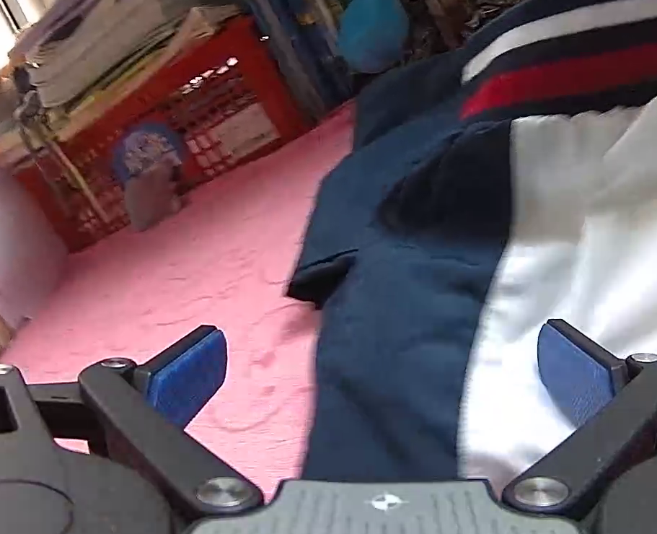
Going straight from the surface at column 160, row 172 to the surface at column 96, row 395 covers 520 mm.
Along the camera's viewing axis, the surface at column 256, row 53 is 490 mm out.
Measured in 3D, the distance from the surface at column 256, row 53 to the surface at column 134, row 289 is 255 mm.
The surface at column 96, row 395 appears at a camera distance of 85 mm.
Measured from the camera, the surface at column 197, row 132 is 543 mm away.
In camera coordinates, the surface at column 252, row 2 has a depth of 473 mm.
The Euclidean distance from the surface at column 252, row 2 to the surface at column 197, row 132 measures 147 mm.
